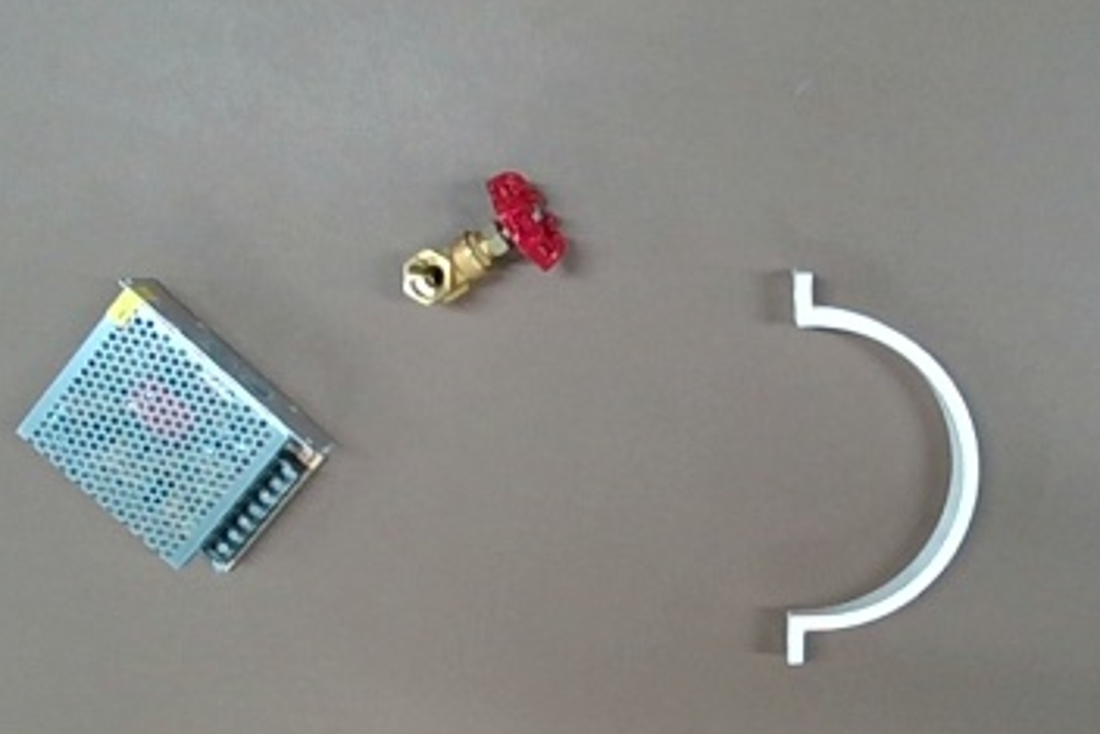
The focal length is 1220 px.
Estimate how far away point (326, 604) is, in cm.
66.3
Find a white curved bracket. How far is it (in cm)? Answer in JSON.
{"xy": [857, 613], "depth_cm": 61.4}
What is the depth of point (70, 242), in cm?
63.4
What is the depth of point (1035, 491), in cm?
61.6
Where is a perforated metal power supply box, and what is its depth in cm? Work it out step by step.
Location: (170, 429)
Opposite edges: (80, 351), (273, 519)
Span in pixels = √((273 - 80)² + (519 - 351)²) = 256 px
Actual span ≈ 12.8 cm
Depth = focal length × actual span / span in pixels = 1220 × 12.8 / 256 = 61.0 cm
